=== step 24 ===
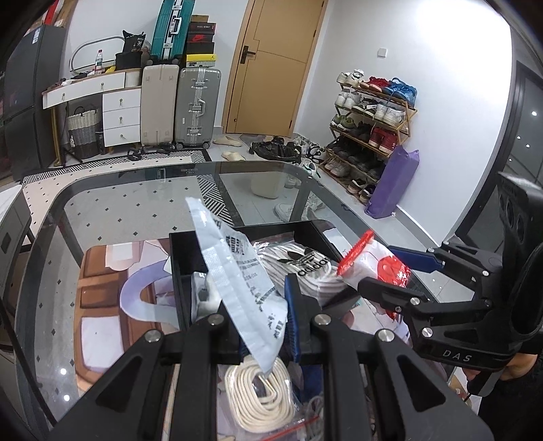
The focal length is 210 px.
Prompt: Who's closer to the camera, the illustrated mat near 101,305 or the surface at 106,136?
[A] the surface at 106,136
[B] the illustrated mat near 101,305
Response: [B]

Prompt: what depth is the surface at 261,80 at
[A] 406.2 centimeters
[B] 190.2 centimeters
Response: [B]

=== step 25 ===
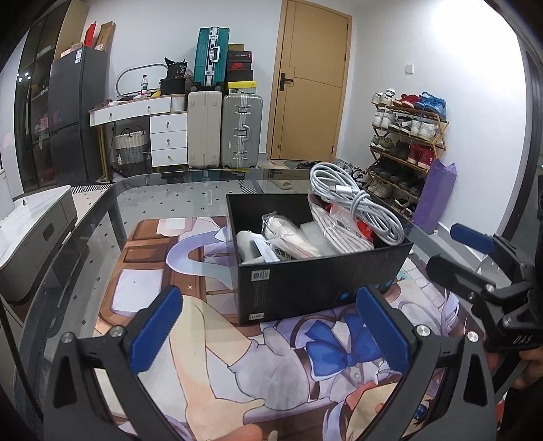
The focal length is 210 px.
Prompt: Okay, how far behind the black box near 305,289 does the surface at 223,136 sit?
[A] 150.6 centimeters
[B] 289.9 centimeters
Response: [A]

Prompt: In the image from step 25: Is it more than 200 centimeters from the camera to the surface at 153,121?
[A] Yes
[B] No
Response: [B]

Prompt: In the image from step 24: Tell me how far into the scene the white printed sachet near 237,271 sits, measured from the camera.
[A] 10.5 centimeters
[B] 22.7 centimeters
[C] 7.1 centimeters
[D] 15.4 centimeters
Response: [C]

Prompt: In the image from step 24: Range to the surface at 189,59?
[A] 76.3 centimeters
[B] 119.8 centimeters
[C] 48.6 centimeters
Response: [B]

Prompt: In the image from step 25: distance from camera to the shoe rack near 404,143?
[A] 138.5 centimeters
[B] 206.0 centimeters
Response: [A]

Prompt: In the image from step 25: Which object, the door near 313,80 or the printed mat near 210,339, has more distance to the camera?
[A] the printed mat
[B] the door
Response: [B]

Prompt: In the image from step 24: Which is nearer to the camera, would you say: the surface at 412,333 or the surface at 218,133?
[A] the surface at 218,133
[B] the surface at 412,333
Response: [B]

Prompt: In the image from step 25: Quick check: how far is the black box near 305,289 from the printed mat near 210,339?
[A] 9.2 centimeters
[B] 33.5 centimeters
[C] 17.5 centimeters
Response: [A]

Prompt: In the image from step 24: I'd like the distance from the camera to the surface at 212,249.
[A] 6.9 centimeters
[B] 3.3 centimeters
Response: [A]

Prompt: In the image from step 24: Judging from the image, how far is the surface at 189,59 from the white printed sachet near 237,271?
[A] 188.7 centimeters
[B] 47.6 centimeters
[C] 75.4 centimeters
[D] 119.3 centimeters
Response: [A]

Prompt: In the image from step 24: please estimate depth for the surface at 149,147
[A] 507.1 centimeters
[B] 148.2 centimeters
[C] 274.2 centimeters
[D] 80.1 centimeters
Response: [B]

